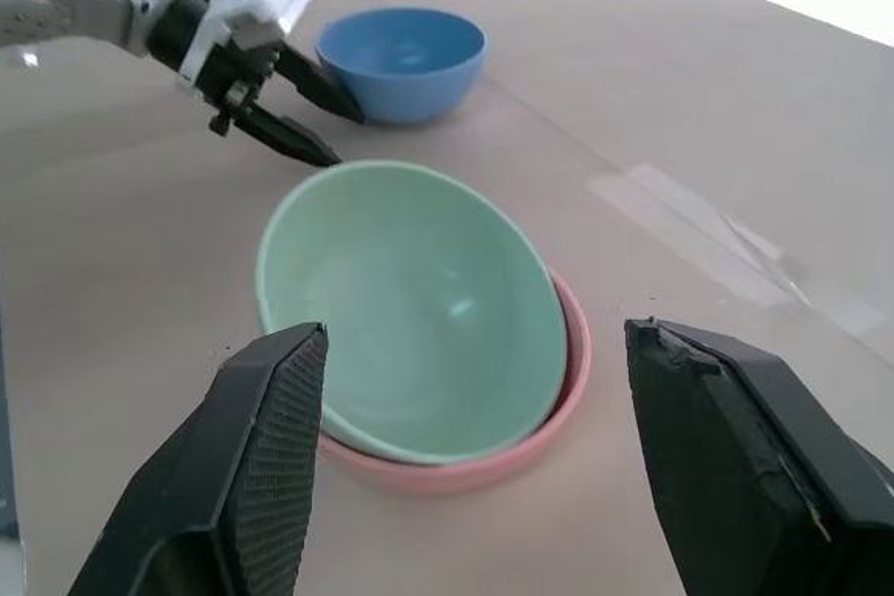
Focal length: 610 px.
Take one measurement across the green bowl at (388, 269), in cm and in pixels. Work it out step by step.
Real size ≈ 13.5 cm
Edges: (328, 170), (497, 450)
Size in the image = √((497 - 328)² + (450 - 170)²) = 327 px
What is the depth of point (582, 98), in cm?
52.2
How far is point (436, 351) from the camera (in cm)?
27.9
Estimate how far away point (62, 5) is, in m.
0.33
